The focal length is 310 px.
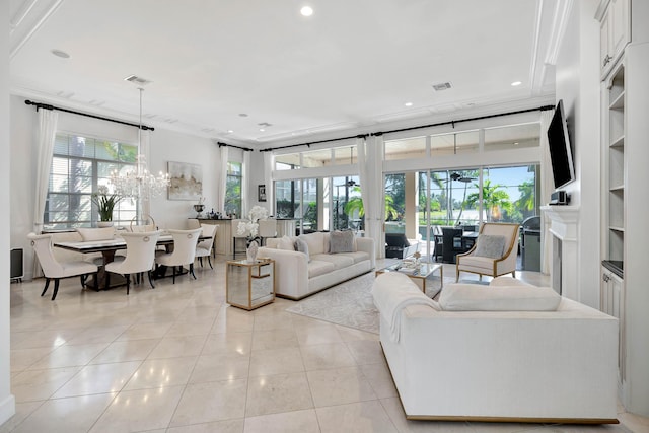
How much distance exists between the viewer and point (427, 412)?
179cm

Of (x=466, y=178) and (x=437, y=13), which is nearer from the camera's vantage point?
(x=437, y=13)

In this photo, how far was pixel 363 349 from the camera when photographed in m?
2.78

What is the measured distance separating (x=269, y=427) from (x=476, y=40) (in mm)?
4422

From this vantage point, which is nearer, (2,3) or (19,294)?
(2,3)

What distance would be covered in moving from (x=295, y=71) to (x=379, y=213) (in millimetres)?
3941

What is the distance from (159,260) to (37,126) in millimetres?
3233

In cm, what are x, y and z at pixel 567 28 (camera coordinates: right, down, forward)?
(253, -195, 327)

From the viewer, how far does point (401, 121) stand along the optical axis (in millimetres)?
7180

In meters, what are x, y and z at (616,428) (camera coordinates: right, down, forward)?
(1.62, 1.18, 1.75)

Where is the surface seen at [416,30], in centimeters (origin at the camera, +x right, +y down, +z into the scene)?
(104, -210, 356)

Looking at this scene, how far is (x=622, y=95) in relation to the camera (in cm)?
213

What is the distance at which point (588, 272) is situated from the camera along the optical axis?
2.47m

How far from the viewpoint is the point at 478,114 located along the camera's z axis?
6.36 m

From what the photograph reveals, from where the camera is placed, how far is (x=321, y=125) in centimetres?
765

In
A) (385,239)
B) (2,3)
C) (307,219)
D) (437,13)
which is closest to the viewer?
(2,3)

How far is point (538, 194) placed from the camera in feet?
19.3

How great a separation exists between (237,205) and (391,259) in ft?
15.6

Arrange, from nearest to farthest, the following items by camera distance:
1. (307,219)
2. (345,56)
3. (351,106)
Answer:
(345,56) < (351,106) < (307,219)

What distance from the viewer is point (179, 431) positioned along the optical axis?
1743 millimetres

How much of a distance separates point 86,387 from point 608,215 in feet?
12.9

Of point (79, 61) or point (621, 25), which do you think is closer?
point (621, 25)

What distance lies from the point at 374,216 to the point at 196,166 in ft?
15.4
